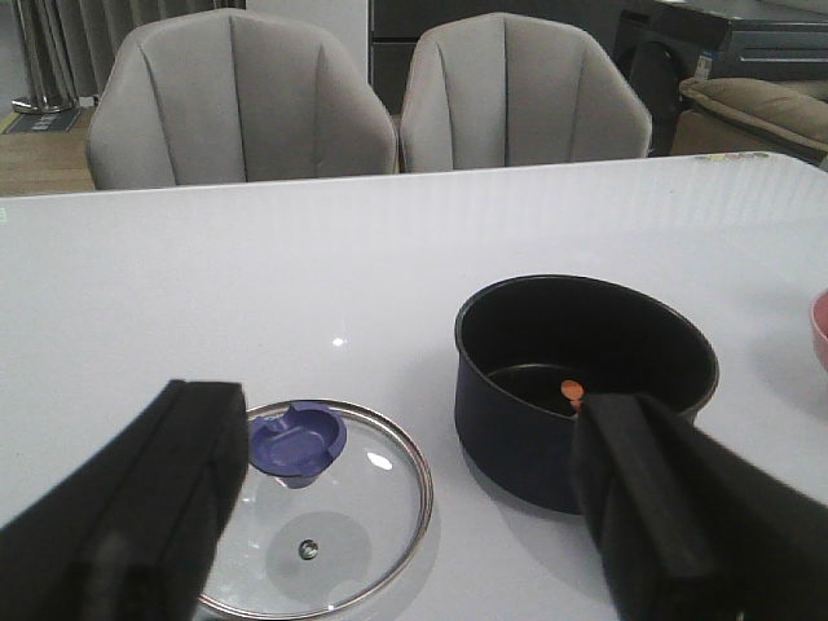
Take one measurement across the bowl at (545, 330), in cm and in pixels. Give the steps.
Actual span ≈ 18.0 cm
Edge pixels: (465, 452), (655, 299)
Apparent span = √((655 - 465)² + (452 - 299)²) = 244 px
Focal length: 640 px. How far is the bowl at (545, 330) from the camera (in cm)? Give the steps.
Depth = focal length · actual span / apparent span = 640 · 18.0 / 244 = 47.2 cm
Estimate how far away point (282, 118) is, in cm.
109.8
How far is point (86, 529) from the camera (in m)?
0.074
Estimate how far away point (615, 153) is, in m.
1.195
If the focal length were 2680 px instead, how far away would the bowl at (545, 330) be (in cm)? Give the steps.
Depth = focal length · actual span / apparent span = 2680 · 18.0 / 244 = 197.7 cm
